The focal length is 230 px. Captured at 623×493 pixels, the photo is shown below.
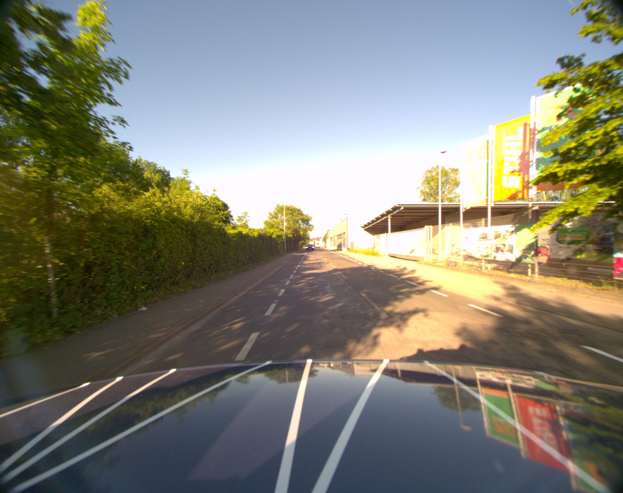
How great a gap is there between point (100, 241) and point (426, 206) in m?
26.7

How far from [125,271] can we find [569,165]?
1207cm

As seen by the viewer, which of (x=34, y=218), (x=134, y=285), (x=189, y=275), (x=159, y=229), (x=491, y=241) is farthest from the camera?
(x=491, y=241)

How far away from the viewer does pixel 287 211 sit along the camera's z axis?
42.0 meters

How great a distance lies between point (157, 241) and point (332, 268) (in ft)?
36.2

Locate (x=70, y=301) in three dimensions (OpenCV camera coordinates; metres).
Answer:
(-4.60, 1.04, 4.30)

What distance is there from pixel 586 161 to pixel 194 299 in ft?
44.6

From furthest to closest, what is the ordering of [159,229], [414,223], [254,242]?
[414,223] > [254,242] > [159,229]

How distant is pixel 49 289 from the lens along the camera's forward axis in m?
4.02

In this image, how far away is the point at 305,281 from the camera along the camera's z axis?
10.3 meters

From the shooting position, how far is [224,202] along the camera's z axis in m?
74.1

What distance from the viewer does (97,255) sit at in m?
4.67

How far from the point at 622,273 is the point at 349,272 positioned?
385 inches

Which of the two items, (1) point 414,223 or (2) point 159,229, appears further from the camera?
(1) point 414,223

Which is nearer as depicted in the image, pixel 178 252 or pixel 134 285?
pixel 134 285

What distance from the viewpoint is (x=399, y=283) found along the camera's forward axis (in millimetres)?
10218

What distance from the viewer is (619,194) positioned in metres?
5.14

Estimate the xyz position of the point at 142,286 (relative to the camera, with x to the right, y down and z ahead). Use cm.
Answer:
(-439, 103, 585)

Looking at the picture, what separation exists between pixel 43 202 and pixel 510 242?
45.7ft

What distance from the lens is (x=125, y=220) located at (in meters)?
5.99

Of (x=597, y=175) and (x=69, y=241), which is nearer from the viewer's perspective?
(x=69, y=241)

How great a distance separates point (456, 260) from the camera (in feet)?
41.8

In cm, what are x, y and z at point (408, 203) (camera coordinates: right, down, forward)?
(1052, -465, 2463)
